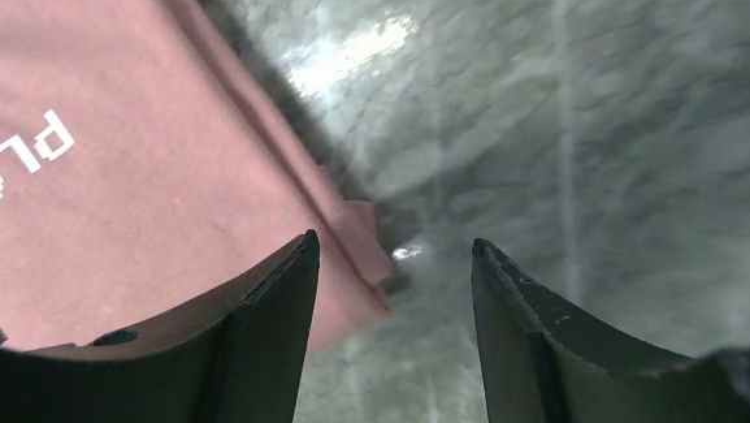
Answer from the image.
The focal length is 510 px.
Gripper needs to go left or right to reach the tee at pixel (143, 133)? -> left
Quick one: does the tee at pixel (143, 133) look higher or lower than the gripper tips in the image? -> higher
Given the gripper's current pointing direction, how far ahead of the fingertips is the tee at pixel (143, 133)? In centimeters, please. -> 3
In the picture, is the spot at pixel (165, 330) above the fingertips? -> no
